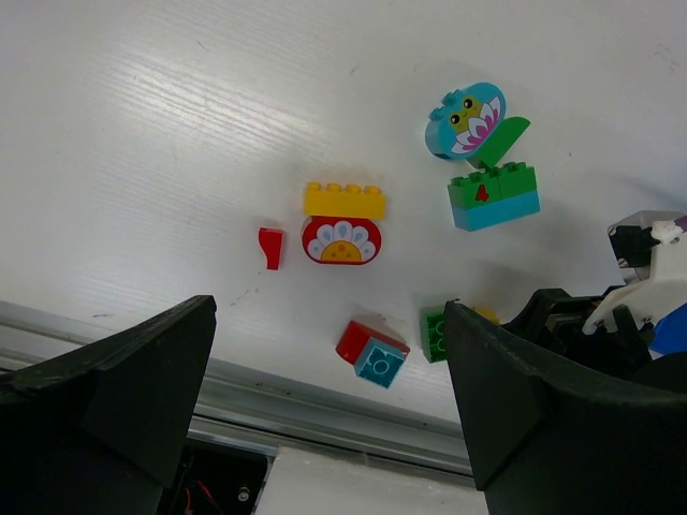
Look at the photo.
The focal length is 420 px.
Prompt: distance camera the yellow-and-red brick @ <344, 220>
Response: approximately 13.1 in

Prompt: How far from the camera would you say the spot at pixel <92, 260> is?
Response: approximately 13.6 in

Prompt: Estimate the distance that separates the green-and-teal brick @ <494, 195> and the spot at pixel <52, 226>.
Response: approximately 14.1 in

Prompt: Which has the larger depth value, the spot at pixel <522, 485> or the green-and-teal brick @ <494, 195>?
Response: the green-and-teal brick @ <494, 195>

Prompt: Give me the range from the camera to the spot at pixel <347, 326>.
Response: approximately 15.2 in

